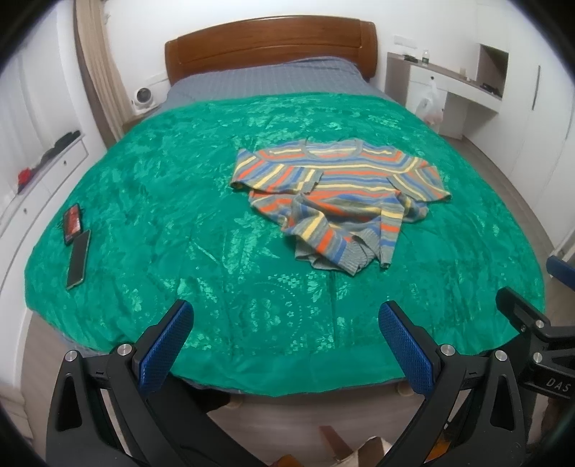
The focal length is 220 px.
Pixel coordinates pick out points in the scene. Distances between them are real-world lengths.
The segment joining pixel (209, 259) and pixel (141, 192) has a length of 0.340m.
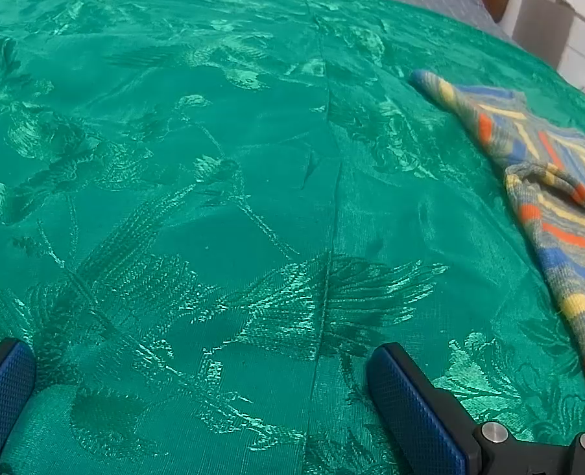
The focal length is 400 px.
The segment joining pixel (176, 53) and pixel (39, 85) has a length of 0.091m.
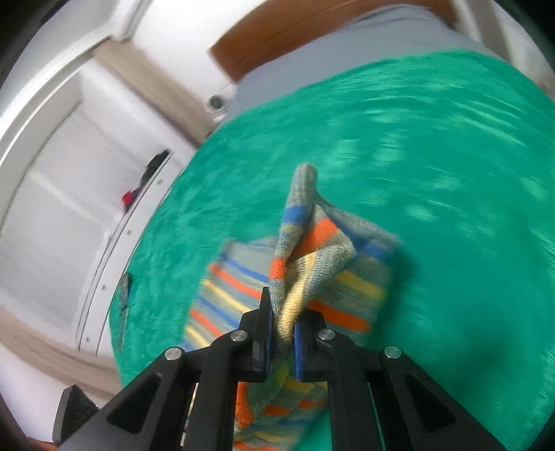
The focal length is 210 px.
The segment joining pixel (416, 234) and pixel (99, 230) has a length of 2.951m.
